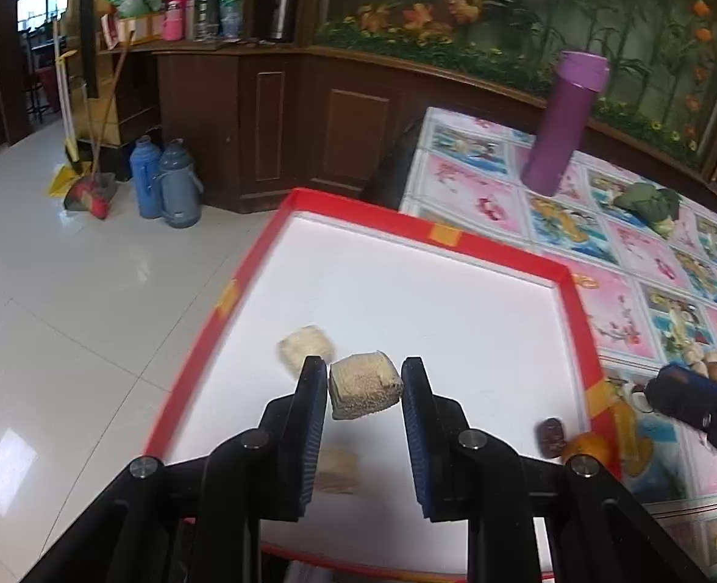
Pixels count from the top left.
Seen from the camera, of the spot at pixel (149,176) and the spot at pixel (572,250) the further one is the spot at pixel (149,176).
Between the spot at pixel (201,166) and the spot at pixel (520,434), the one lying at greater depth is the spot at pixel (201,166).
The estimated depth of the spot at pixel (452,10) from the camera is 1022 mm.
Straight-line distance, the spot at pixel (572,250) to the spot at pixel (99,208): 1844 mm.
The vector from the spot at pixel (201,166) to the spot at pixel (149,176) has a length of 241 mm.
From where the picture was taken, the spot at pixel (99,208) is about 1442 mm away.
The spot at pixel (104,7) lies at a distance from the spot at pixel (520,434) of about 2038 mm.
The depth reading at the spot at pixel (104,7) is 1037 mm.
